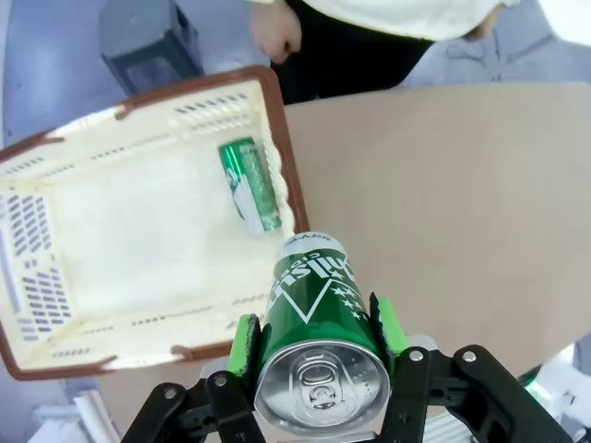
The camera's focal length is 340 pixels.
Q1. does the Shopping basket located at <277, 137> sit closer to the lens than the green can located at <313, 290> does
[a] No
[b] Yes
A1. [a]

Q2. Compared with the point at <134, 139>, is the point at <466, 96> closer to the camera?
[a] Yes
[b] No
A2. [b]

Q3. How far away does the point at <471, 238> sit from the point where this was shot?
[a] 1027 mm
[b] 1968 mm
[c] 3772 mm
[d] 536 mm
A3. [d]

